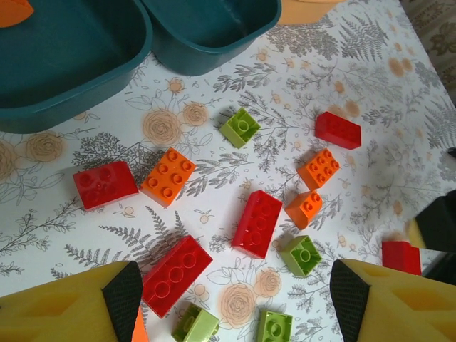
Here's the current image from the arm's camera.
The true length of the orange lego at x=164, y=183, not its pixel size, is 50 mm.
The green lego at x=241, y=127 is at a depth of 316 mm.
Edge to edge, the orange lego at x=164, y=183 spans 31 mm.
The scene depth at the orange lego at x=164, y=183 is 255 mm.
Measured along its longest side, the red lego at x=258, y=220 is about 64 mm.
To fit around the red lego at x=258, y=220, the fingers should spread 35 mm.
The range from the camera to the red lego at x=258, y=220 is 286 mm.
